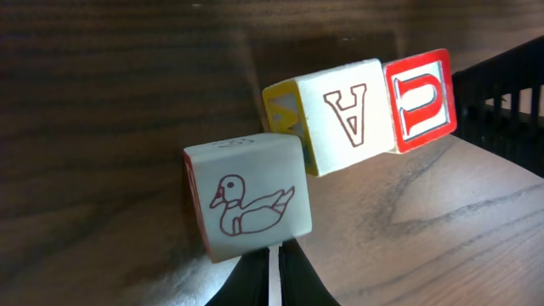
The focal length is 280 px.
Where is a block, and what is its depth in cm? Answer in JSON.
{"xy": [327, 105], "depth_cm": 8.0}
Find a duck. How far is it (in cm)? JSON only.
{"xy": [248, 218], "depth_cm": 7.4}
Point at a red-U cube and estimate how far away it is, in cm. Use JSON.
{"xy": [418, 75], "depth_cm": 9.0}
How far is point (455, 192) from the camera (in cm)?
15.1
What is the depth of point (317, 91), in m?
0.078
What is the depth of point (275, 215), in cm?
7.7
